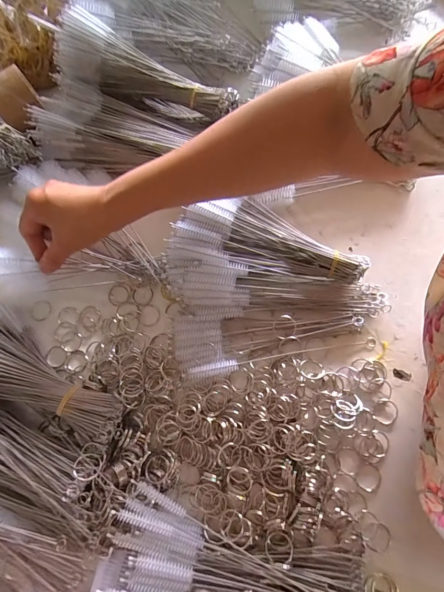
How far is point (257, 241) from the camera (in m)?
0.347
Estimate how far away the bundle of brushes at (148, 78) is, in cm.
38.8
